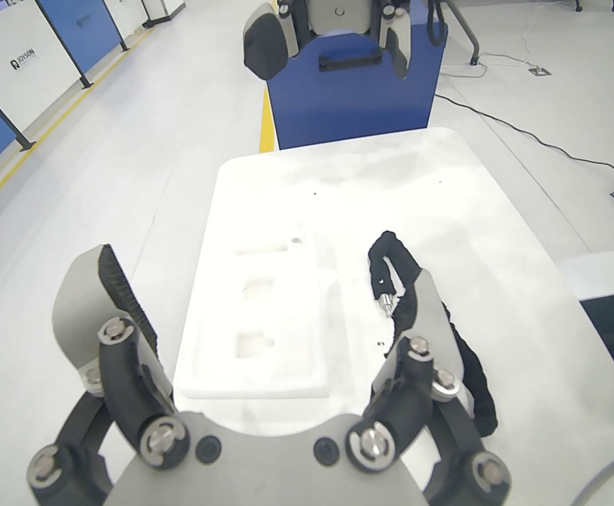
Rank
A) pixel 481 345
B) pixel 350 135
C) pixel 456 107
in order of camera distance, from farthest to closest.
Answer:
pixel 456 107 > pixel 350 135 > pixel 481 345

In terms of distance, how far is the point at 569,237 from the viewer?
48.50 inches

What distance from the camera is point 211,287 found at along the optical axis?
44.9 centimetres

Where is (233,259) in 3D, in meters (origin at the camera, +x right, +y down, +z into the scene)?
(-0.130, 0.012, 0.483)

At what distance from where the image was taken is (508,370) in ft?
1.218

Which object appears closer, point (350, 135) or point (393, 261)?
point (393, 261)

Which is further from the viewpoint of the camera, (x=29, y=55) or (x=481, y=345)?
(x=29, y=55)

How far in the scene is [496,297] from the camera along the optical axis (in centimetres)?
43.5

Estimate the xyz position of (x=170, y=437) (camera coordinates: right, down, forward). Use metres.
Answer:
(-0.029, 0.040, 0.055)

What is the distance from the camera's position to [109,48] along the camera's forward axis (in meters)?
3.658

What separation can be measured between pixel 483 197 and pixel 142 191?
6.064 ft

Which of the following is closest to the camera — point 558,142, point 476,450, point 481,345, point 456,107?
point 476,450

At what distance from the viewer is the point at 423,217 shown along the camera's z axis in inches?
21.51

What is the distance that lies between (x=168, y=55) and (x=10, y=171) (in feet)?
7.984

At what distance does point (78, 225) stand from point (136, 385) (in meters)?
2.072

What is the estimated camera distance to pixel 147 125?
2255 millimetres

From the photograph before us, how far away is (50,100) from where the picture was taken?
8.850 feet

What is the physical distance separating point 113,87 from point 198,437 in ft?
13.976

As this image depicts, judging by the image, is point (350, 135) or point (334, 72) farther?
point (350, 135)

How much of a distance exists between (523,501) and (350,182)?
0.554 metres

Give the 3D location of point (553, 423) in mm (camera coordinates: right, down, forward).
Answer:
(287, 197, 330)

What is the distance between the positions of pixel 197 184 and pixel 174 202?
0.189 metres

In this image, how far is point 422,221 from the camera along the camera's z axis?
1.770 feet
